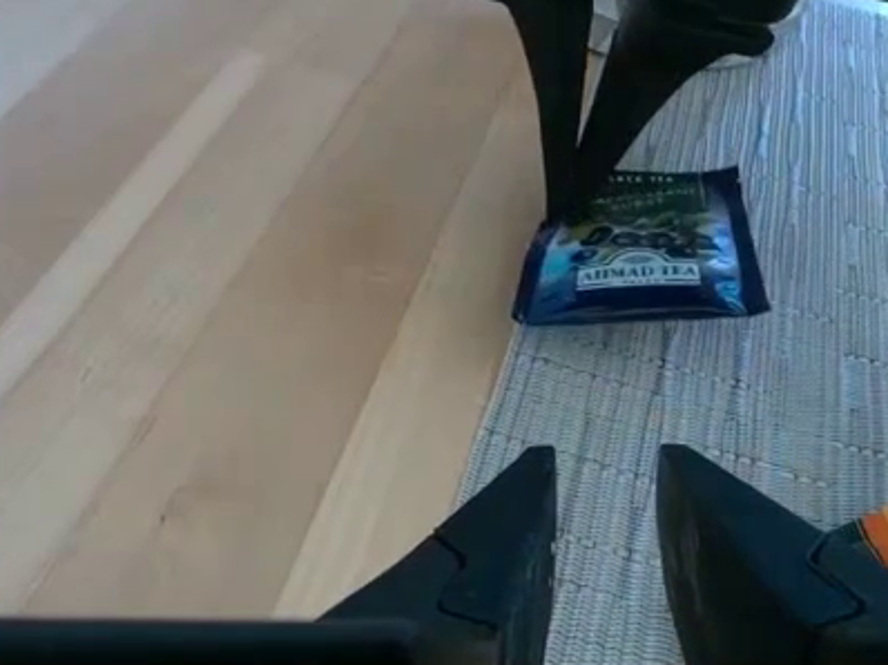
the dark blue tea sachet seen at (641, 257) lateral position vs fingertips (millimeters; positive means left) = -17
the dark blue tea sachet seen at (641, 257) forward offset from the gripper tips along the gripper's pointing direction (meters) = 0.11
